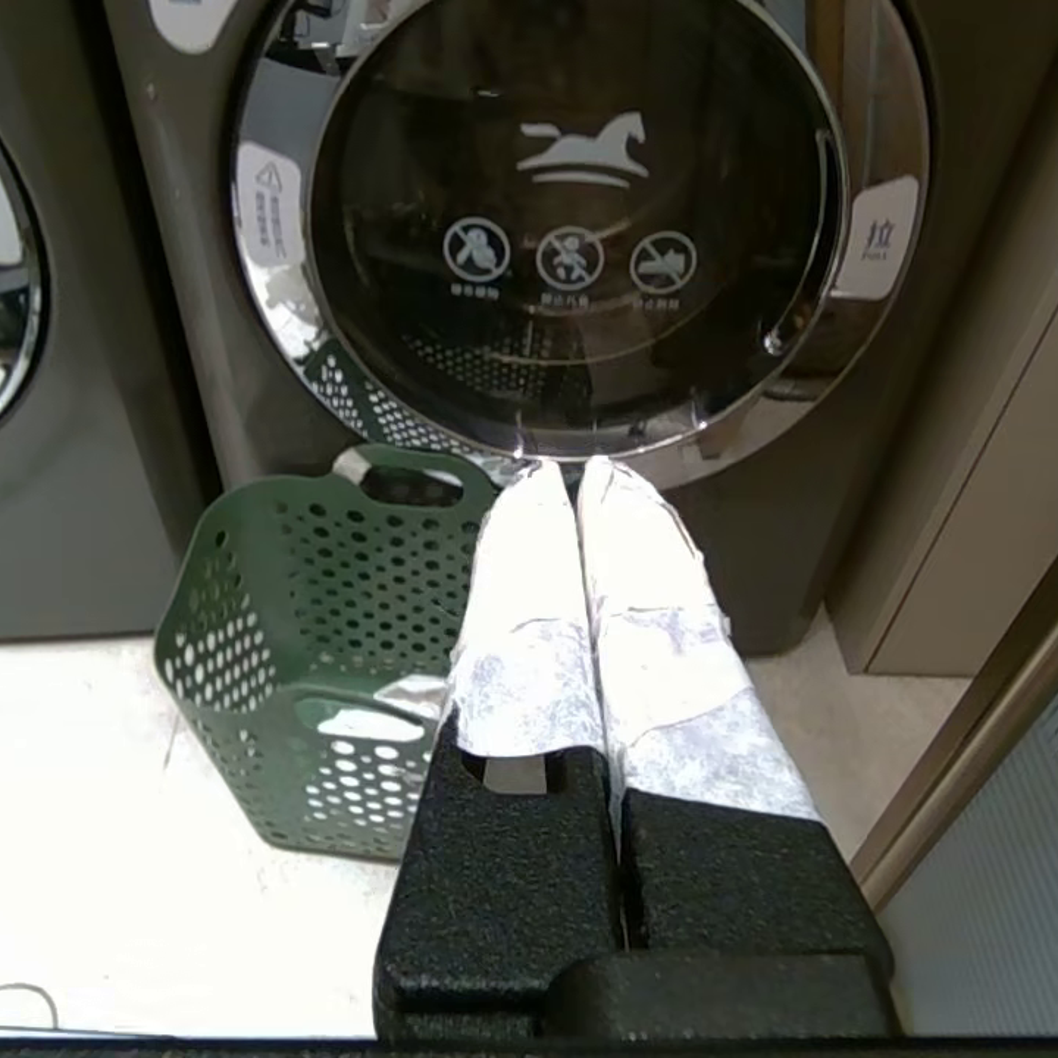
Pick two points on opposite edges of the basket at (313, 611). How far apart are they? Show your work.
Real size ≈ 38.5 cm
Edge pixels: (259, 832), (353, 450)
Size in pixels = √((353 − 259)² + (832 − 450)²) = 393 px
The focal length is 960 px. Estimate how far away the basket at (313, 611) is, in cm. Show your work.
Depth = focal length × real size ÷ size in pixels = 960 × 38.5 ÷ 393 = 94.0 cm
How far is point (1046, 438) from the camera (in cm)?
86.8
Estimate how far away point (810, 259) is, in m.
0.745
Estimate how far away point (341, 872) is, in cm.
97.1
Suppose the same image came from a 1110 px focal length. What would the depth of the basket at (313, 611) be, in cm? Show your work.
Depth = focal length × real size ÷ size in pixels = 1110 × 38.5 ÷ 393 = 108.7 cm
